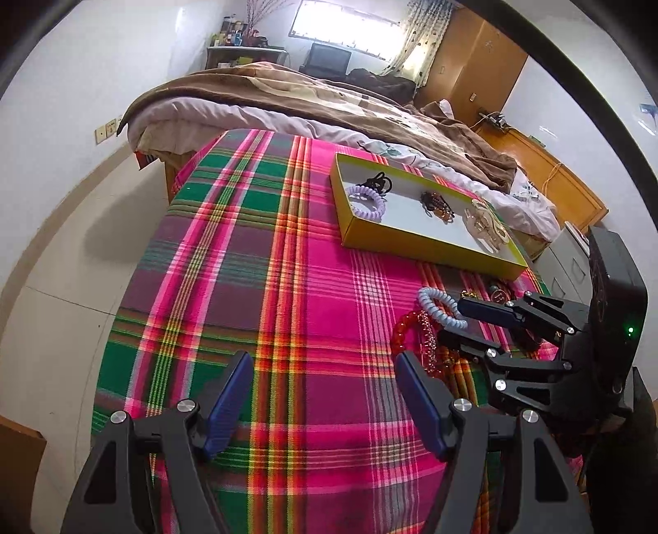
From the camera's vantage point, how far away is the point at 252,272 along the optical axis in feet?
0.605

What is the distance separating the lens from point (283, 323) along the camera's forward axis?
166 mm

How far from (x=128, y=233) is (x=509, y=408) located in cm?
114.4

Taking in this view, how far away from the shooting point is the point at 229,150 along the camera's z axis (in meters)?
0.297

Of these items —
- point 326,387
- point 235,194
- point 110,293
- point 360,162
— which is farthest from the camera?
point 110,293

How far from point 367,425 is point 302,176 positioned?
10.95 inches

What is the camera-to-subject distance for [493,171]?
100.7cm

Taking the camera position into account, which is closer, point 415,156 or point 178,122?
point 178,122

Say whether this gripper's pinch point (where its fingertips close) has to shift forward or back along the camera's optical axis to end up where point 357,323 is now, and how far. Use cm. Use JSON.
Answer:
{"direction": "forward", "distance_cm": 5.3}

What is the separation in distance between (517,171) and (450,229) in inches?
53.21

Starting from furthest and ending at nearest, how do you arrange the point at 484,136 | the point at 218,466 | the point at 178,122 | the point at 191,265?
the point at 484,136 → the point at 178,122 → the point at 191,265 → the point at 218,466

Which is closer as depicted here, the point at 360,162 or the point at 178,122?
the point at 360,162

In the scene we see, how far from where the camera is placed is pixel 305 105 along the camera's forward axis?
0.700 m

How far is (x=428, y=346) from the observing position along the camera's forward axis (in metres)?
0.182

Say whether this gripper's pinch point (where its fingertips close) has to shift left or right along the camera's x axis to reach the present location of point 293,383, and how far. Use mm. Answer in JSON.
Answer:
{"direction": "left", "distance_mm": 19}

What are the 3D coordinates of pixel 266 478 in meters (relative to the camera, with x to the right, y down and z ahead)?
(-0.031, 0.101, 0.103)

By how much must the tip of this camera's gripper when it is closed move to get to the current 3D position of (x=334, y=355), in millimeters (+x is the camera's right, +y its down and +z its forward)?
(6, 10, 31)

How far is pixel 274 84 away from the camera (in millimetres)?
724

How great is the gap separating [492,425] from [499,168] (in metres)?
1.488

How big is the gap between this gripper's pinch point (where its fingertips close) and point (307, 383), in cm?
2.9

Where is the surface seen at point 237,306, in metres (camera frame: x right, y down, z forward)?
(-0.060, 0.013, 0.163)

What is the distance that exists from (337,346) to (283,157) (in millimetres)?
276

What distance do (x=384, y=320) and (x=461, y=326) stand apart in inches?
2.57

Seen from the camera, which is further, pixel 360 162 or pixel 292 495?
pixel 360 162

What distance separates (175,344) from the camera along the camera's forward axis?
13.3 centimetres

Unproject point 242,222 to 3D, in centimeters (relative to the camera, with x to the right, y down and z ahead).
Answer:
(-7.5, -5.9, 21.4)

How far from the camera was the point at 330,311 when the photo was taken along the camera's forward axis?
183 millimetres
